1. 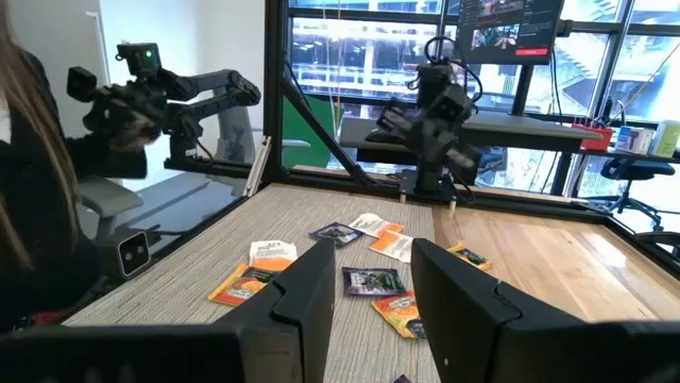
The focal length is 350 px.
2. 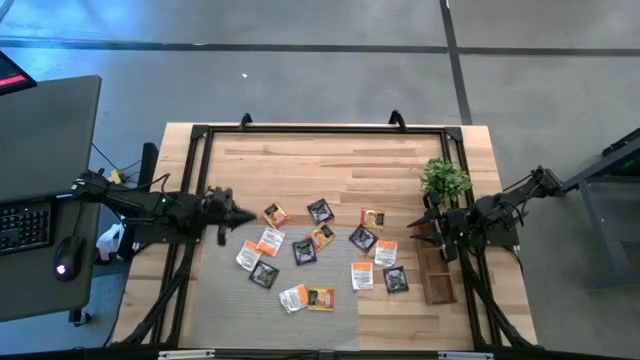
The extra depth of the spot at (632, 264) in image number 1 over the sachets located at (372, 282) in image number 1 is 11.2 centimetres.
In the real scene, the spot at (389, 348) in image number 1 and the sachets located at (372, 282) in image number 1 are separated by 11.1 centimetres, point to point.
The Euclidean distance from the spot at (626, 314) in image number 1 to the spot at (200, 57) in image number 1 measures 289.7 centimetres.
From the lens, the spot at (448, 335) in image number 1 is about 7.8 centimetres away.
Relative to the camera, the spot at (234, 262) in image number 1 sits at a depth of 46.2 centimetres.
